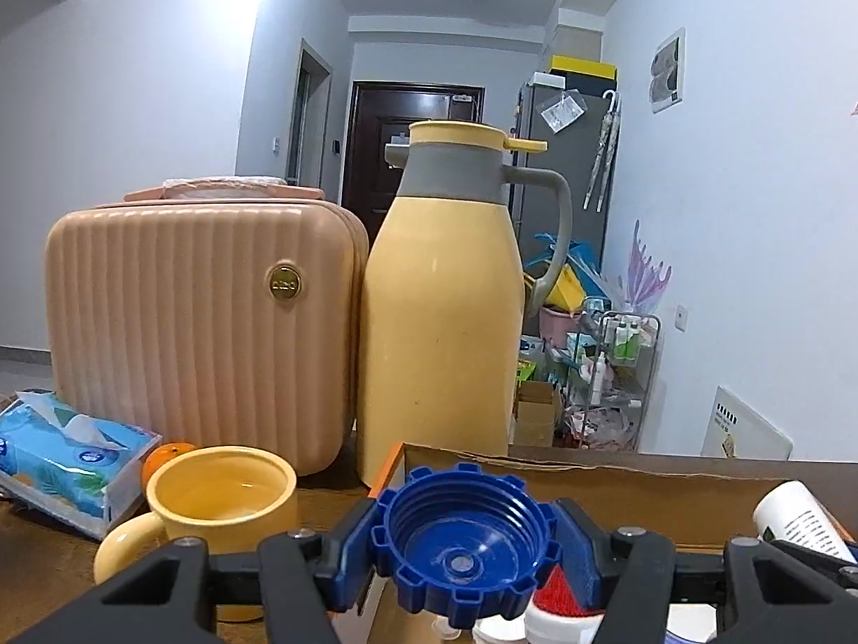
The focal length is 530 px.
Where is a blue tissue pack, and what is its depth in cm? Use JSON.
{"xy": [69, 465], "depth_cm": 29.3}
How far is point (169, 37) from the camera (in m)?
1.989
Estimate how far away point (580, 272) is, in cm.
248.1
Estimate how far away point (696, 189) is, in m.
1.665
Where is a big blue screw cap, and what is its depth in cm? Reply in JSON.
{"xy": [463, 548], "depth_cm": 14.3}
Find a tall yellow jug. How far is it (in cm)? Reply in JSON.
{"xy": [442, 313], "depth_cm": 39.3}
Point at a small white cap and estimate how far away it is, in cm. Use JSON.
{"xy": [498, 635], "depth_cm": 27.4}
